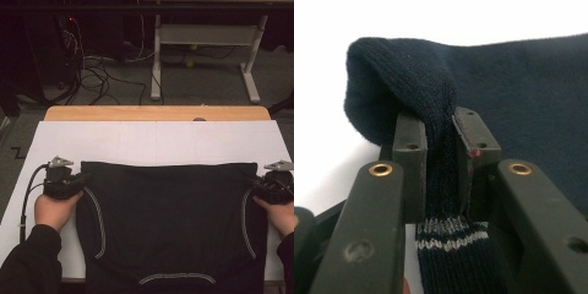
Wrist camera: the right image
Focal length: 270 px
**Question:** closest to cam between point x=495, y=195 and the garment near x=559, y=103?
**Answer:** point x=495, y=195

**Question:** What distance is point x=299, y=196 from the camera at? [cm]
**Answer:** ~13.4cm

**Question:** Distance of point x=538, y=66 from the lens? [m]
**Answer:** ~0.189m

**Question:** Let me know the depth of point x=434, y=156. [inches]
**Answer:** ~4.1in

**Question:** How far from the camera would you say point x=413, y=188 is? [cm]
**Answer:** ~8.4cm

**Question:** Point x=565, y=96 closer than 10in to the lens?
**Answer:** yes

